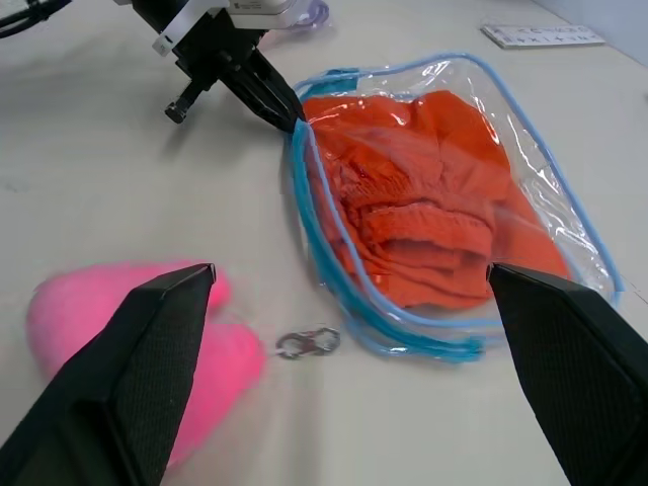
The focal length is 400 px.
- farther from camera: pixel [408, 362] or pixel [454, 187]? Reply in plain English.
- Comparing how far pixel [408, 362] and pixel [454, 187] are from the camera, the farther is pixel [454, 187].
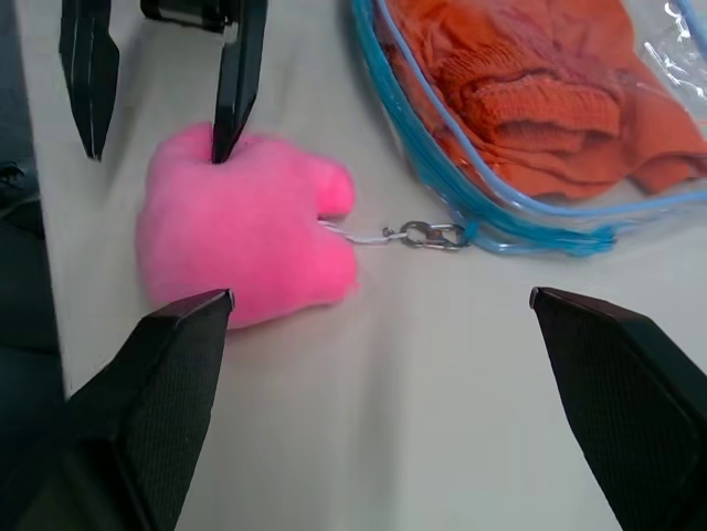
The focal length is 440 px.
- farther from camera: pixel [362, 458] or pixel [172, 331]? Reply in plain English.
- Comparing how far pixel [362, 458] and pixel [172, 331] are from the camera, the farther is pixel [362, 458].
